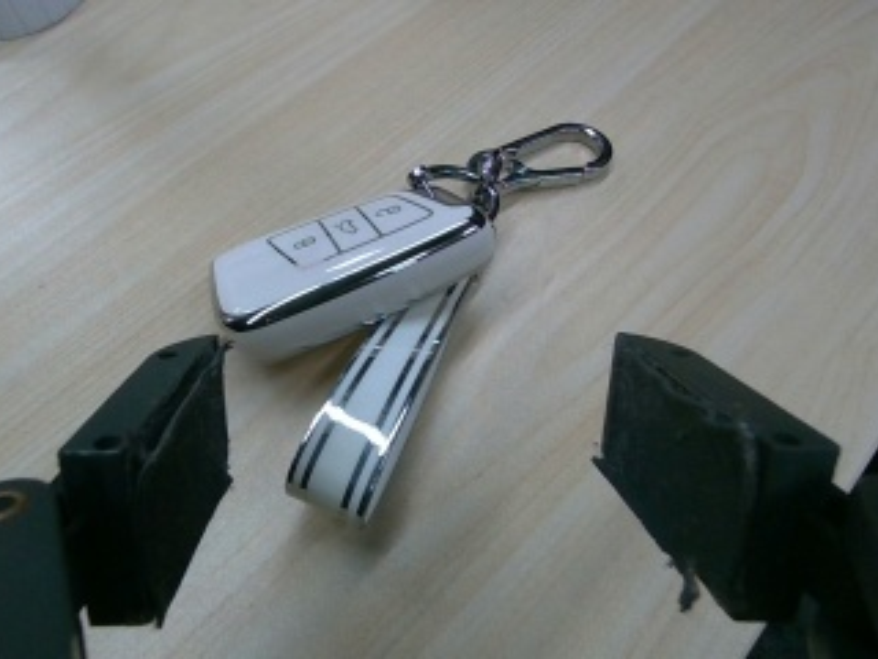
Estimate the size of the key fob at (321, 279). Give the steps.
True size ≈ 6.4 cm
Edge pixels: (221, 315), (490, 221)
Size in pixels = √((490 − 221)² + (315 − 221)²) = 285 px
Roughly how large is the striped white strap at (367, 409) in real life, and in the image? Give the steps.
True size ≈ 5.0 cm
Edge pixels: (325, 506), (415, 303)
Size in pixels = √((415 − 325)² + (506 − 303)²) = 222 px
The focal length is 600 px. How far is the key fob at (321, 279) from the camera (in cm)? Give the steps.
Distance from the camera = focal length × true size ÷ size in pixels = 600 × 6.4 ÷ 285 = 13.5 cm
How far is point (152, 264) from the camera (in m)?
0.169
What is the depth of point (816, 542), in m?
0.063
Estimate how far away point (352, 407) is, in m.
0.121
